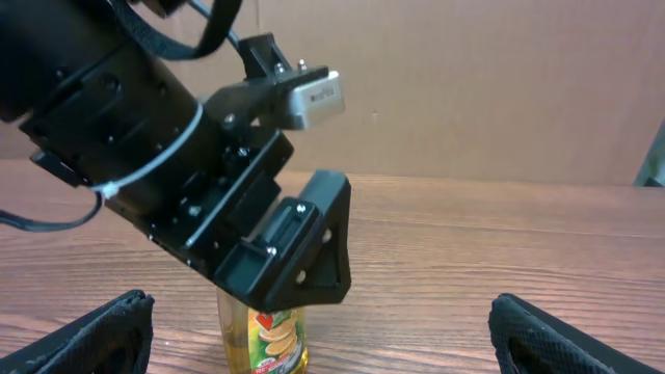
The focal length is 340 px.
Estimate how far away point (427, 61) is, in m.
0.54
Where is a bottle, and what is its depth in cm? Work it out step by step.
Location: (262, 337)
Endpoints: (221, 331), (303, 331)
Apparent size = 303 - 221 = 82 px
Physical size ~ 5.8 cm
Distance = focal length * physical size / apparent size = 340 * 5.8 / 82 = 24.0 cm
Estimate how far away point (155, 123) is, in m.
0.13
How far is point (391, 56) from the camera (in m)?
0.54
